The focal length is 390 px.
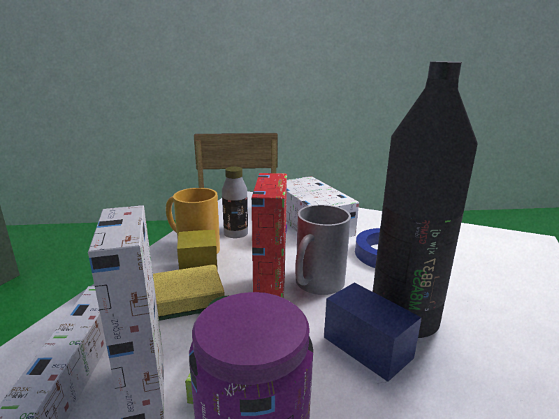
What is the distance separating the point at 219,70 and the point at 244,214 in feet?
7.297

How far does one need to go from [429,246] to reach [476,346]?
0.472 feet

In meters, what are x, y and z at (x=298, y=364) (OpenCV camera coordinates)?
(0.012, 0.098, 0.248)

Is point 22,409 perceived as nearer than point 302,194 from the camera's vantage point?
Yes

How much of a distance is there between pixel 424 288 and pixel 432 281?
0.012 meters

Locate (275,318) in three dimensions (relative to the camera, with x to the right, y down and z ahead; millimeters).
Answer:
(-3, 75, 271)

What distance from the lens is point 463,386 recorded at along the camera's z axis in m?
0.407

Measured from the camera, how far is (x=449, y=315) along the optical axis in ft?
1.691

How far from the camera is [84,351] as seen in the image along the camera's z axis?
15.74 inches

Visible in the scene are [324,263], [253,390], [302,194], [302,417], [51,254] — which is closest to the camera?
[253,390]

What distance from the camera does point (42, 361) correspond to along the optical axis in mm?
368

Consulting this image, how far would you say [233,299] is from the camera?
29.1cm

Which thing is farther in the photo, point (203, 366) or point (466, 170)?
point (466, 170)

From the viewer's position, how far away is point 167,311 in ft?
1.627

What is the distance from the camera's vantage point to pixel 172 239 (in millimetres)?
709

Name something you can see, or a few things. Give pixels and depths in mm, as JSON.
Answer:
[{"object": "mug", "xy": [194, 211], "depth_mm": 608}, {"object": "sponge", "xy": [186, 290], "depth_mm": 511}, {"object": "jar", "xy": [251, 359], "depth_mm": 235}, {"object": "box", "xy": [128, 311], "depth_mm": 316}]

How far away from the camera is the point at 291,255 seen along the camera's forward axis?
0.657m

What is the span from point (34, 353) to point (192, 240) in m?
0.234
